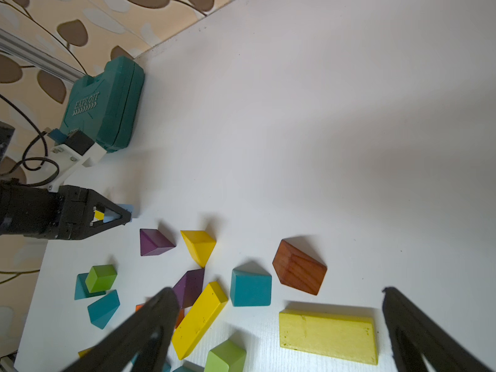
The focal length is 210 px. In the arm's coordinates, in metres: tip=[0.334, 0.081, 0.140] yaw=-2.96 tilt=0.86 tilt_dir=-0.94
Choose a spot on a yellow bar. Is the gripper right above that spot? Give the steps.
Yellow bar: at (336, 336)
Where the gripper would land: (335, 273)
Offset right in the picture ≈ -0.001 m
Offset up in the picture ≈ -0.048 m
Picture right, in the arm's axes = (cos(yaw), sin(yaw)) = (cos(-2.96), sin(-2.96)) = (-0.984, -0.181)
Picture up, in the arm's axes = (-sin(yaw), cos(yaw)) = (0.181, -0.984)
Move = offset right × picture right + offset up × picture up = -0.001 × (-0.984, -0.181) + (-0.048) × (0.181, -0.984) = (-0.008, 0.047) m
Target = tip + move = (0.334, 0.081) + (-0.008, 0.047) = (0.326, 0.128) m
Distance to move = √((-0.008)² + 0.047²) = 0.048 m
Lined up (within 0.02 m)? 0.048 ≥ 0.02, so no
